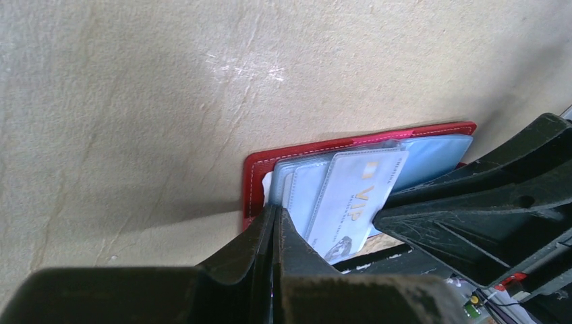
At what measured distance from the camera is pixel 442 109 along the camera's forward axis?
0.577ft

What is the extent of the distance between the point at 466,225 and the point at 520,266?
36mm

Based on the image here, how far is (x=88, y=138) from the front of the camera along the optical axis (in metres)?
0.093

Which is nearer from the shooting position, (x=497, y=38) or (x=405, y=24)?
(x=405, y=24)

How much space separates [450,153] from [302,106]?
12.6 centimetres

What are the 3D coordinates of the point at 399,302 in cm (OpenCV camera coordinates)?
(1.2, 1.5, 3.1)

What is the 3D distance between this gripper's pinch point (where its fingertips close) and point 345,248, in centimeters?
7.3

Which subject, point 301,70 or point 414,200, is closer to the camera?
point 301,70

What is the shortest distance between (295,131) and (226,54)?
48 millimetres

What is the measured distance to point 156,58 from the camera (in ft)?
0.289

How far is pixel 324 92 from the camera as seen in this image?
0.126 meters

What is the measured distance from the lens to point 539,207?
14.7cm

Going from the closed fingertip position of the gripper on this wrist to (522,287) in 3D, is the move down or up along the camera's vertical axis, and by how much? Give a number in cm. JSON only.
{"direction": "down", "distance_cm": 5.0}

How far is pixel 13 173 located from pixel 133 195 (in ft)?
0.117

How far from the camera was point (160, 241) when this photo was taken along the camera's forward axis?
0.137 m

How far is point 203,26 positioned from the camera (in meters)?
0.089

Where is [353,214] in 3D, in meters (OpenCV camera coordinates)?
(0.038, 0.030, 0.177)

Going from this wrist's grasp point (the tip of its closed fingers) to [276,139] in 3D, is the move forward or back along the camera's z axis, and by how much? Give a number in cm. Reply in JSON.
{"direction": "back", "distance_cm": 1.8}

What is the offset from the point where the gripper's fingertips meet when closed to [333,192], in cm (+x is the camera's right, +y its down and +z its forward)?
(3.1, -0.9, 0.9)

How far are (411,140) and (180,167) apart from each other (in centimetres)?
12.8

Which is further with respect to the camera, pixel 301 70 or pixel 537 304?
pixel 537 304

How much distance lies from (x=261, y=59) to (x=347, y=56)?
0.038 meters

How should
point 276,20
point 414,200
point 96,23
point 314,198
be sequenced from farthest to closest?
point 414,200, point 314,198, point 276,20, point 96,23

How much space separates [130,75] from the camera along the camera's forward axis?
88 millimetres

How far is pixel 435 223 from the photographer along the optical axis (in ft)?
0.583

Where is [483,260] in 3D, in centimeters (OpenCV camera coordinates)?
(12.4, 6.2, 18.4)

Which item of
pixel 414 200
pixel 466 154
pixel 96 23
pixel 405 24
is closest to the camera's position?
pixel 96 23
